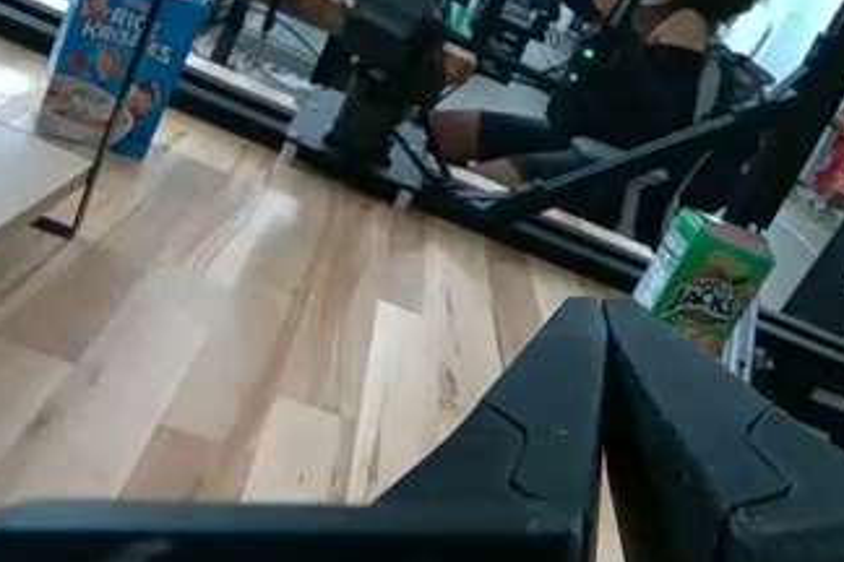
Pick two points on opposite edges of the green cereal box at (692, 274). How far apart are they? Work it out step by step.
Actual span ≈ 8.6 cm
Endpoints: (655, 256), (750, 304)
Span in the image = √((750 - 655)² + (304 - 256)²) = 106 px
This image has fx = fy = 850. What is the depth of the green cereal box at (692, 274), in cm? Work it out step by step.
Depth = focal length · actual span / span in the image = 850 · 8.6 / 106 = 69.0 cm
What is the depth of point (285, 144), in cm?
74.1
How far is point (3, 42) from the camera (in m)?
0.685
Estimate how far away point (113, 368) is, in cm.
39.2
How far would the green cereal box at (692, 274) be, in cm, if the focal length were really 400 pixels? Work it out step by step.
Depth = focal length · actual span / span in the image = 400 · 8.6 / 106 = 32.5 cm
